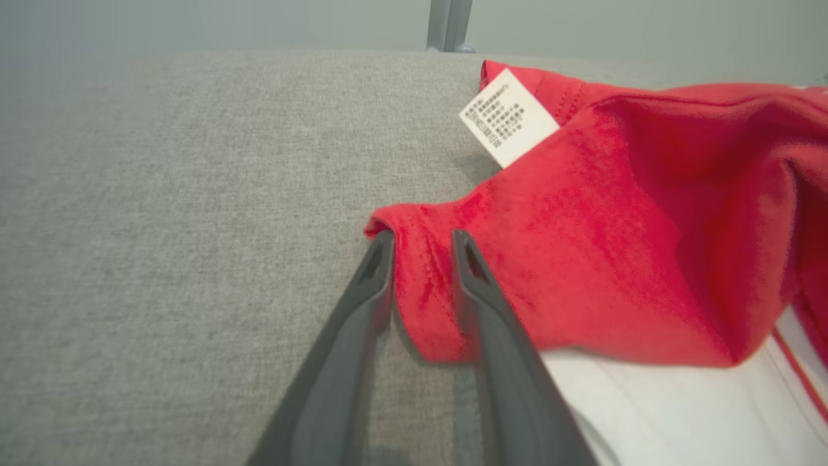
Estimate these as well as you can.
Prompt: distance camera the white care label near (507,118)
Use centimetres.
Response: ~12.5 cm.

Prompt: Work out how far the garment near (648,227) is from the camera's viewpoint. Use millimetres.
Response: ~110 mm.

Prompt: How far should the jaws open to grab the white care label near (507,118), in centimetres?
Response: ~2.6 cm.

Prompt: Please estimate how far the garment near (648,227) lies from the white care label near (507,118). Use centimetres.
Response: ~6.5 cm.

